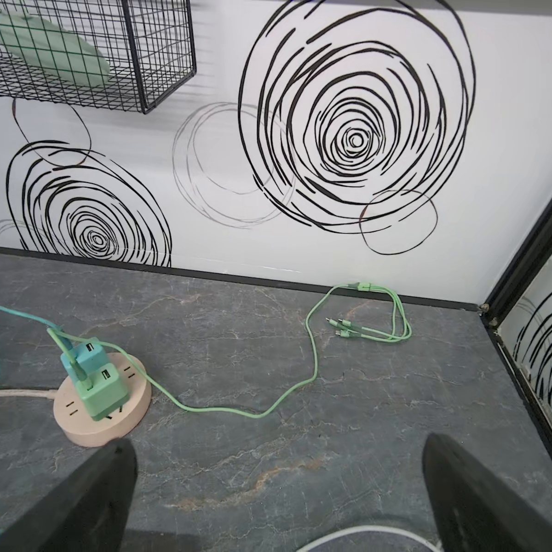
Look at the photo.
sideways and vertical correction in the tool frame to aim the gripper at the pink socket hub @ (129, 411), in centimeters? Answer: 17 centimeters to the left, then 20 centimeters down.
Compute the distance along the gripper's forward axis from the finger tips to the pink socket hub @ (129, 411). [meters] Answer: 0.19 meters forward.
